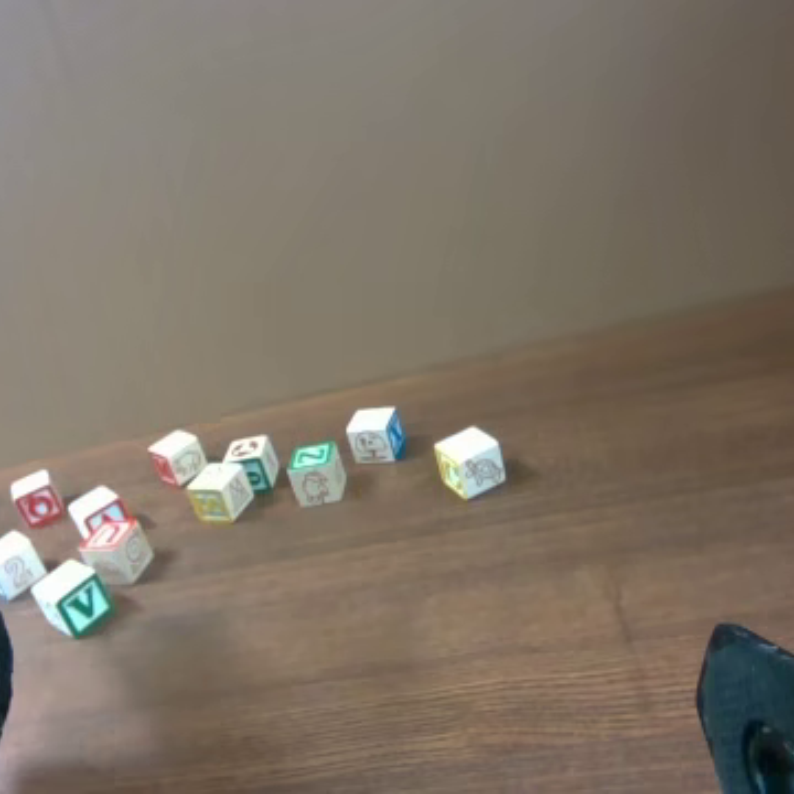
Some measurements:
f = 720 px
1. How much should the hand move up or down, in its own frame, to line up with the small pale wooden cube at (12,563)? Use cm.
down: 22.8 centimeters
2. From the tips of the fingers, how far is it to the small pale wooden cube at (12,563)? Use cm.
45.0 centimeters
